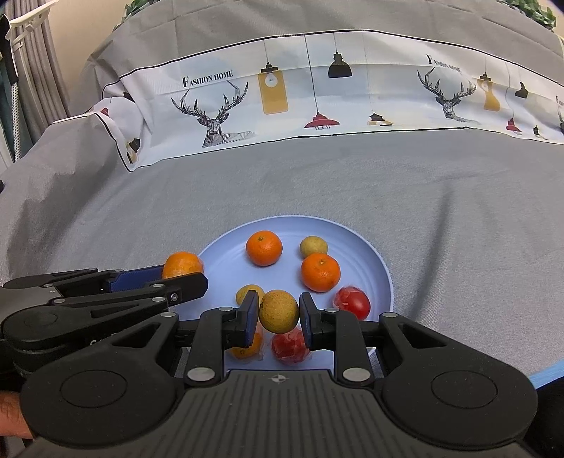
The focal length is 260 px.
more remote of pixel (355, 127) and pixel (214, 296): pixel (355, 127)
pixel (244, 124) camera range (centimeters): 59
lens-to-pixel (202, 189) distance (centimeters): 43
